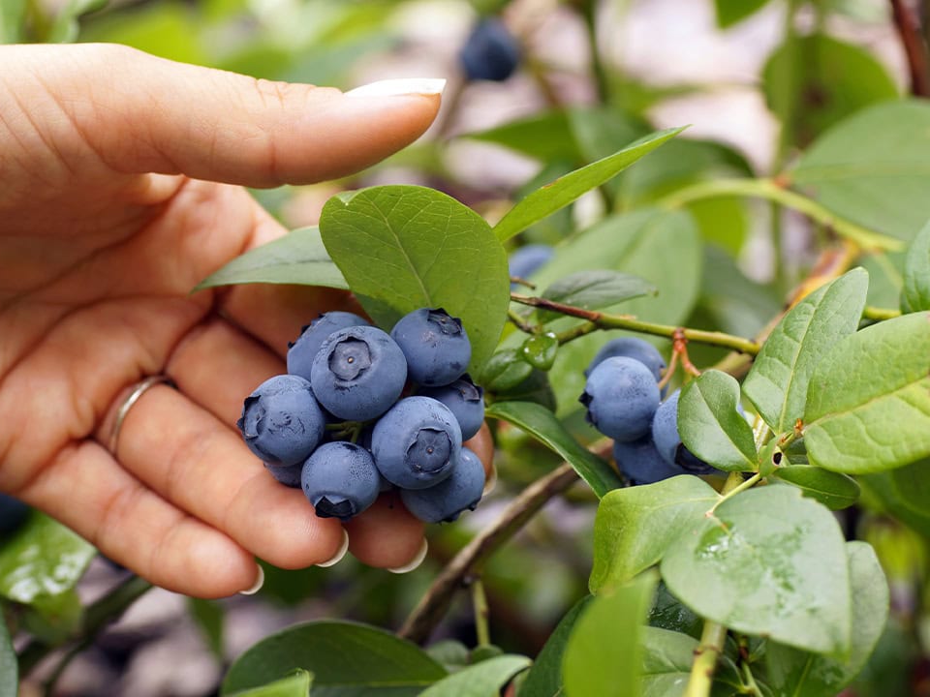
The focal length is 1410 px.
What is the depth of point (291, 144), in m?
0.244
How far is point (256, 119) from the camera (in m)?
0.245
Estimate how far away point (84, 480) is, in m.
0.297
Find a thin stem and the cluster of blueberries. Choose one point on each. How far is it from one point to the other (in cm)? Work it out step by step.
Thin stem: at (638, 326), depth ≈ 24.3 cm
Cluster of blueberries: at (373, 417), depth ≈ 22.9 cm
Gap across the image ≈ 4.9 cm
Depth gap = 24.3 - 22.9 = 1.4 cm
Distance = √(gap across the image² + depth gap²) = √(4.9² + 1.4²) = 5.1 cm
